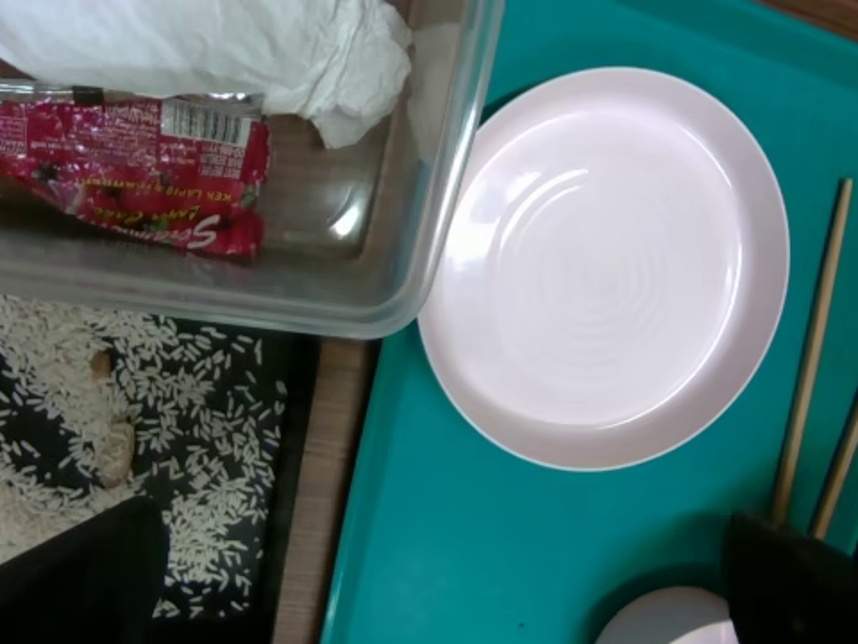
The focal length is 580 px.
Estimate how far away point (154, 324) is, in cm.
24.9
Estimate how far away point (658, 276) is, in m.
0.29
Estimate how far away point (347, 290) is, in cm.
20.1
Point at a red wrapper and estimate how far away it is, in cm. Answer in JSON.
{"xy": [145, 163], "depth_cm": 22.4}
